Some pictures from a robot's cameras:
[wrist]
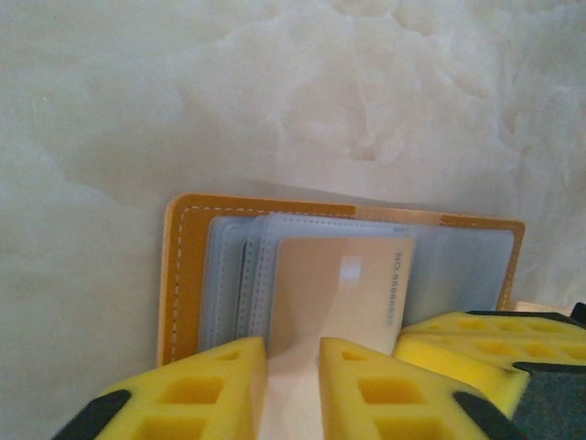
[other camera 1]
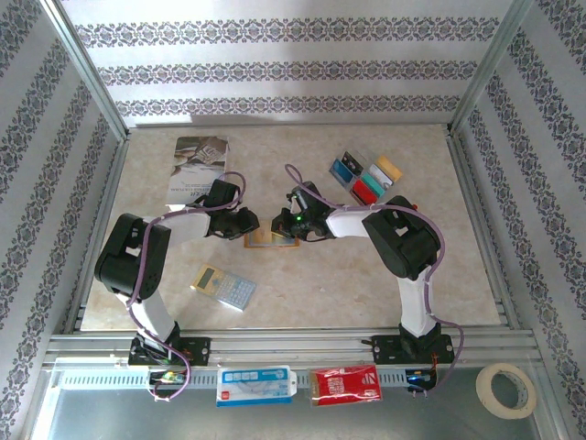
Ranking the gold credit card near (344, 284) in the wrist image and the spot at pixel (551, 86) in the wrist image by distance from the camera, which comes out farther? The spot at pixel (551, 86) in the wrist image
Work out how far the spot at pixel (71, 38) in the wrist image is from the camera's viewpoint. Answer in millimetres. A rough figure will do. Roughly 71 mm
